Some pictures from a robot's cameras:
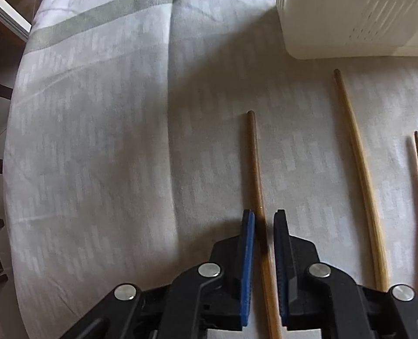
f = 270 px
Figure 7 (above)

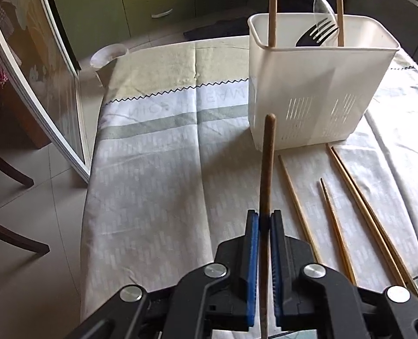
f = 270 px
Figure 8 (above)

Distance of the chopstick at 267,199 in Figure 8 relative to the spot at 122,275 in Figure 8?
22.1 centimetres

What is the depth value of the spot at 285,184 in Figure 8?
I'd say 30.5 centimetres.

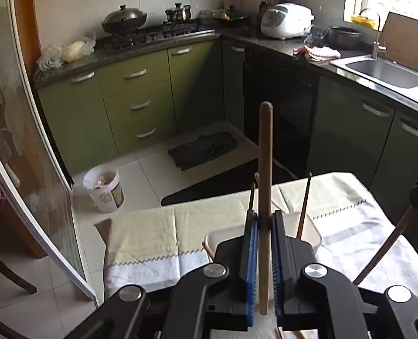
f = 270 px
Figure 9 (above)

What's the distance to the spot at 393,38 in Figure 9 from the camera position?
Somewhere near 107.1 centimetres.

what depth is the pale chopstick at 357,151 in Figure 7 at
It's about 12.4 centimetres away.

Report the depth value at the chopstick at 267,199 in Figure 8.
Maybe 11.8 centimetres.

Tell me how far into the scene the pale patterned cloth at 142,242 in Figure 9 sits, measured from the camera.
It's roughly 53.4 centimetres from the lens.

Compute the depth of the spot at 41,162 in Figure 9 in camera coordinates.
It's about 122.6 centimetres away.

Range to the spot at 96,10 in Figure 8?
Its depth is about 133.2 centimetres.

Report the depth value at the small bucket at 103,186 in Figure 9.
The depth is 162.7 centimetres.

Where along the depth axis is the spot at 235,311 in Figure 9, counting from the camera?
6.9 centimetres, roughly.

